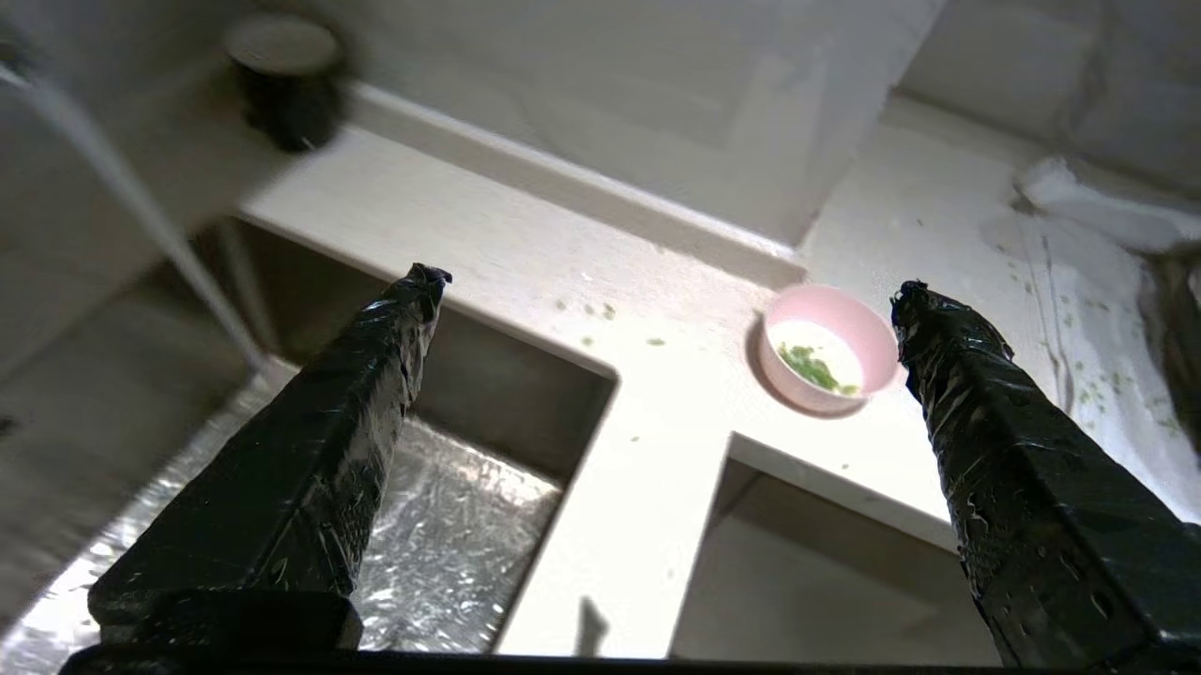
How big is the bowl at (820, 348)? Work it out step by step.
True span ≈ 13.1 cm
Endpoints: (764, 314), (884, 387)
Span in pixels = √((884 - 764)² + (387 - 314)²) = 140 px
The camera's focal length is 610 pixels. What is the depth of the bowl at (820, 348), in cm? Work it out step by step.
Depth = focal length × true span / span in pixels = 610 × 13.1 / 140 = 57.1 cm
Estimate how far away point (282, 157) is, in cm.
59.3
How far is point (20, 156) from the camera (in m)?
0.478
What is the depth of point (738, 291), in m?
0.606
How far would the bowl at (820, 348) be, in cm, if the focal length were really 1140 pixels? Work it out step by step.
Depth = focal length × true span / span in pixels = 1140 × 13.1 / 140 = 106.7 cm
